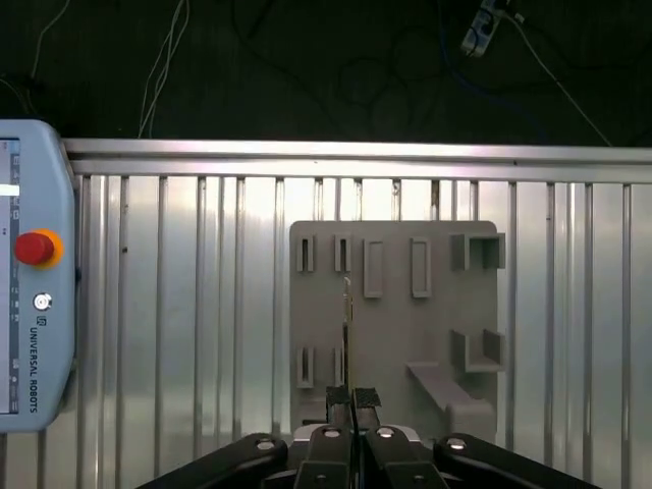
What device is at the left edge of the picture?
A robot teach pendant
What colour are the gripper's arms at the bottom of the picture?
Black
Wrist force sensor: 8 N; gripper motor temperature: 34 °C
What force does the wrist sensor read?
The wrist force sensor reads 8 N.
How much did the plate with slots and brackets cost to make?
Can't tell from the photo
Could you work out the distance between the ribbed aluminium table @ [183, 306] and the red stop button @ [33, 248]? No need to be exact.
142 mm
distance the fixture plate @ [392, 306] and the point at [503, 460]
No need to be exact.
305 mm
